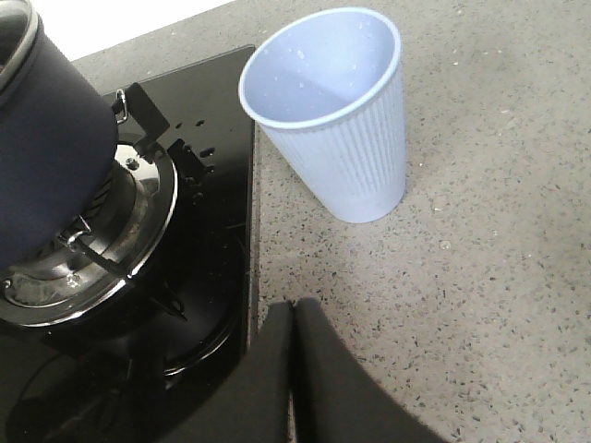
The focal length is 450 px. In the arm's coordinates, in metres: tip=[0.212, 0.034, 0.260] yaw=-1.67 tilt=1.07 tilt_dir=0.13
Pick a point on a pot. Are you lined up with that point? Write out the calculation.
Pot: at (45, 139)
Spot straight below the gripper: (410, 437)
Error right in the image ≈ -0.151 m
Error up in the image ≈ 0.143 m
Image right, in the arm's axes = (cos(yaw), sin(yaw)) = (cos(-1.67), sin(-1.67)) = (-0.099, -0.995)
Image up, in the arm's axes = (-sin(yaw), cos(yaw)) = (0.995, -0.099)
Move = error right × image right + error up × image up = -0.151 × (-0.099, -0.995) + 0.143 × (0.995, -0.099) = (0.157, 0.136) m
Goal = tip + move = (0.212, 0.034) + (0.157, 0.136) = (0.369, 0.170) m
Length of the move = √(0.157² + 0.136²) = 0.208 m
Lined up (within 0.02 m)? 0.208 ≥ 0.02, so no
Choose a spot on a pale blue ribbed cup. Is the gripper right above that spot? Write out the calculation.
Pale blue ribbed cup: at (338, 120)
Spot straight below the gripper: (410, 437)
Error right in the image ≈ 0.008 m (measured in the arm's xy plane; from this camera angle, the point appears left of the landing spot)
Error up in the image ≈ 0.110 m
Image right, in the arm's axes = (cos(yaw), sin(yaw)) = (cos(-1.67), sin(-1.67)) = (-0.099, -0.995)
Image up, in the arm's axes = (-sin(yaw), cos(yaw)) = (0.995, -0.099)
Move = error right × image right + error up × image up = 0.008 × (-0.099, -0.995) + 0.110 × (0.995, -0.099) = (0.109, -0.019) m
Goal = tip + move = (0.212, 0.034) + (0.109, -0.019) = (0.321, 0.015) m
Length of the move = √(0.109² + (-0.019)²) = 0.111 m
Lined up (within 0.02 m)? 0.111 ≥ 0.02, so no
